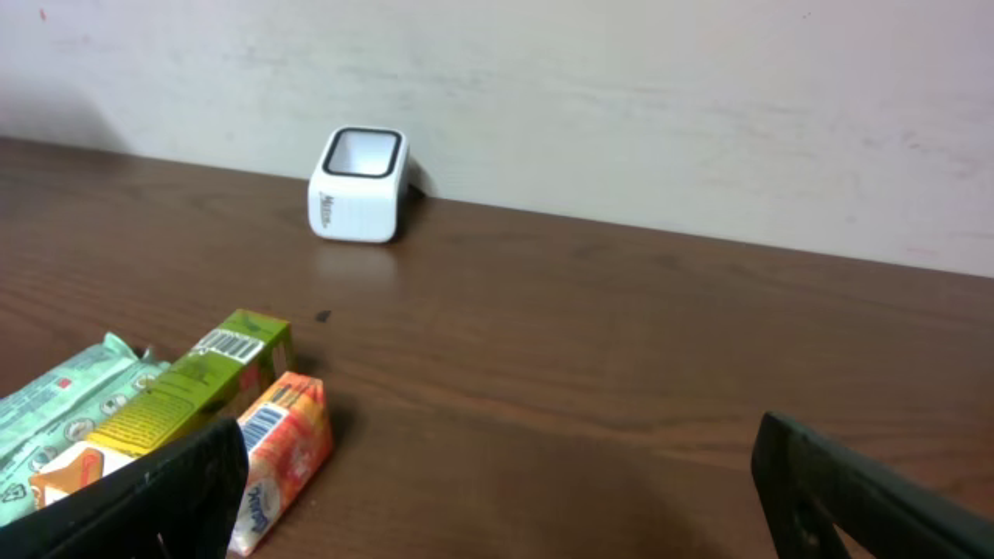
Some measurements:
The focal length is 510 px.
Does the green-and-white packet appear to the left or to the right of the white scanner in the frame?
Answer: left
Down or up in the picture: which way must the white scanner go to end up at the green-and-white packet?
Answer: down
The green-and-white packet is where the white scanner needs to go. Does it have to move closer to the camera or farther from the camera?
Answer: closer
